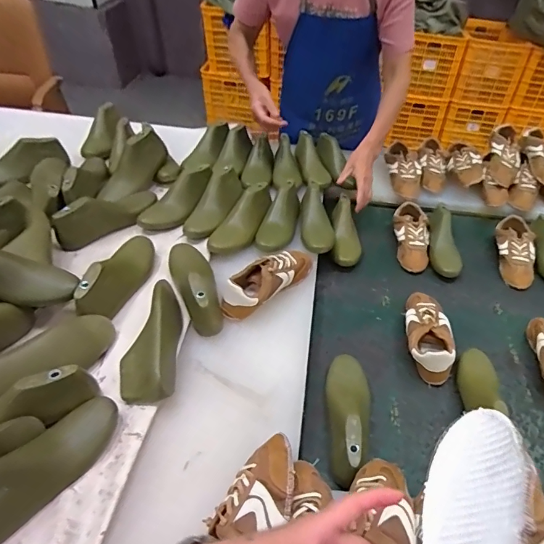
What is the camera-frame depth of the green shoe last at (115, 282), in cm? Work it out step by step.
Edge pixels: (149, 238), (79, 315)
Actual size across the line of sight ≈ 20.0 cm
Size in pixels = √((149 − 79)² + (315 − 238)²) = 104 px
Focal length ≈ 410 px
Distance from the camera = focal length × actual size / size in pixels = 410 × 20.0 / 104 = 78.8 cm
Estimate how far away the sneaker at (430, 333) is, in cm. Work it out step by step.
Edge pixels: (418, 292), (440, 386)
Actual size across the line of sight ≈ 19.9 cm
Size in pixels = √((440 − 418)² + (386 − 292)²) = 97 px
Distance from the camera = focal length × actual size / size in pixels = 410 × 19.9 / 97 = 84.1 cm
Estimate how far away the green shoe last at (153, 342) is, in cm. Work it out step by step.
Edge pixels: (160, 280), (143, 405)
Actual size across the line of sight ≈ 21.6 cm
Size in pixels = √((160 − 143)² + (405 − 280)²) = 126 px
Distance from the camera = focal length × actual size / size in pixels = 410 × 21.6 / 126 = 70.3 cm
